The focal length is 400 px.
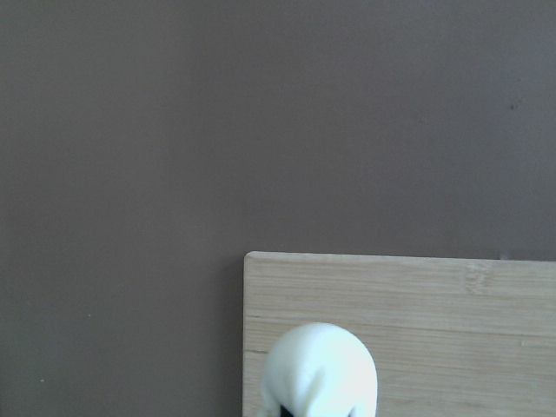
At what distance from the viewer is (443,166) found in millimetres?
259

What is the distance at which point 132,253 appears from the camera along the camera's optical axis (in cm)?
30.0

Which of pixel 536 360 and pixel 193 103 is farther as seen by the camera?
pixel 193 103

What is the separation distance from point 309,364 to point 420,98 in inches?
7.40

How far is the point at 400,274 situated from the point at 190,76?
19.8 centimetres

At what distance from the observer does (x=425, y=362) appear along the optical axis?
0.247 metres

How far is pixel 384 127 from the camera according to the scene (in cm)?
26.5

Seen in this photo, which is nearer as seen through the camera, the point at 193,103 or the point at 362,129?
the point at 362,129

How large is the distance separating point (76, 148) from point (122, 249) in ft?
0.280

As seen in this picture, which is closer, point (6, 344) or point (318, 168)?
point (318, 168)

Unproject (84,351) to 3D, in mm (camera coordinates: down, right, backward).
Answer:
(111, -150, -310)

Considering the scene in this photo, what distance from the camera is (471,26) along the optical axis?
25.4 centimetres

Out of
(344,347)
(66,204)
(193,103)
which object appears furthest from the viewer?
(66,204)

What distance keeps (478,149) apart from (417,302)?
10.4 centimetres

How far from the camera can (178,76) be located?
0.950ft

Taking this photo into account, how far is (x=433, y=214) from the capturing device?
0.261m

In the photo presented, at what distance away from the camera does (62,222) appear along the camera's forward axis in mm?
310

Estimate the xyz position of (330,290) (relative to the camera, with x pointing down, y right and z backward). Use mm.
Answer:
(54, 33, -258)

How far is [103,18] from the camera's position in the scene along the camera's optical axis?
0.299 metres

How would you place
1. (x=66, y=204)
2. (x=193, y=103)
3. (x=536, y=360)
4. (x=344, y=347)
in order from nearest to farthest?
1. (x=344, y=347)
2. (x=536, y=360)
3. (x=193, y=103)
4. (x=66, y=204)

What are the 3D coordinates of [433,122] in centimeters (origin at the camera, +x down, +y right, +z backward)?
(-5.5, 10.0, -26.0)

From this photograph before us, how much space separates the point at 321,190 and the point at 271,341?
0.106 metres

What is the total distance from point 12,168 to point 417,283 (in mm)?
314
